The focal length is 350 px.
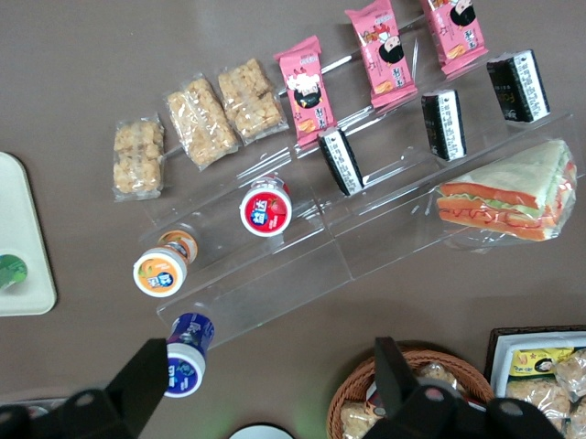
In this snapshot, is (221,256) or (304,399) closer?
(221,256)

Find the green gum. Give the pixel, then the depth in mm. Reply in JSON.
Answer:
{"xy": [11, 271], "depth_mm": 535}

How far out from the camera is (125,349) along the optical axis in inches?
24.01

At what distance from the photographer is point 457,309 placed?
0.61 meters

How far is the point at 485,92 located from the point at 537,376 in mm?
483

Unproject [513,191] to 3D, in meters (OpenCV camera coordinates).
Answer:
(0.189, -0.025, 0.306)

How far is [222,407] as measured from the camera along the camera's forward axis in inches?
25.58

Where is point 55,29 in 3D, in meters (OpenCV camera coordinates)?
(-0.326, -0.257, 0.471)

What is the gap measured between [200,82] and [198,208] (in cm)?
18.3

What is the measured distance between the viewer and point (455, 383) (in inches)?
23.77

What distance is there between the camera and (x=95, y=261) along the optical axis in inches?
22.21

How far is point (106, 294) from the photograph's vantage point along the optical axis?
581 mm

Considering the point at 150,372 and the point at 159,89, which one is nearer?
the point at 150,372

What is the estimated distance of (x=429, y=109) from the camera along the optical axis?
39.7cm

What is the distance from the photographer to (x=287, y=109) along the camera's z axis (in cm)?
49.1

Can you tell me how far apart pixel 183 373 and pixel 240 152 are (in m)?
0.31

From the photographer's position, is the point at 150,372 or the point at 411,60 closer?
the point at 150,372

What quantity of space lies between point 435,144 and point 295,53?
203 millimetres
